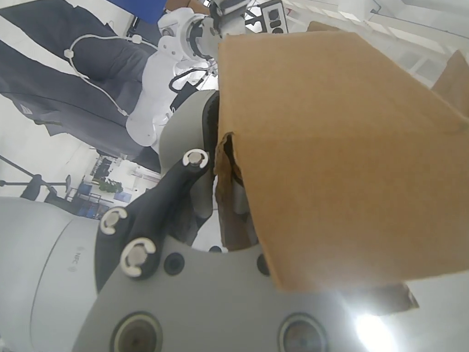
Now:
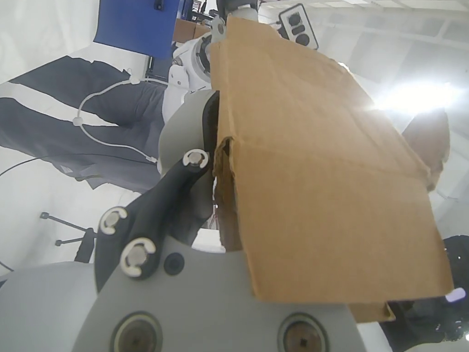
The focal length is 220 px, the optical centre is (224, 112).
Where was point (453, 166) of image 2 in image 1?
hidden
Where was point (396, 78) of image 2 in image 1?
hidden
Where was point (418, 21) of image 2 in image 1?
[398, 51]
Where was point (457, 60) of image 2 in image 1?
hidden
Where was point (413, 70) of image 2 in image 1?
hidden
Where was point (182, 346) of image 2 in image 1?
on the gripper
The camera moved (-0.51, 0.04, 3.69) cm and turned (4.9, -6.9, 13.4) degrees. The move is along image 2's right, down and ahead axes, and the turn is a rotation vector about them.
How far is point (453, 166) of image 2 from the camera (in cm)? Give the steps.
Match in image 1: hidden, so can't triangulate
Estimated depth ≈ 325.5 cm
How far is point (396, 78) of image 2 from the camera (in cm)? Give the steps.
Match in image 1: hidden, so can't triangulate
Estimated depth ≈ 496.6 cm
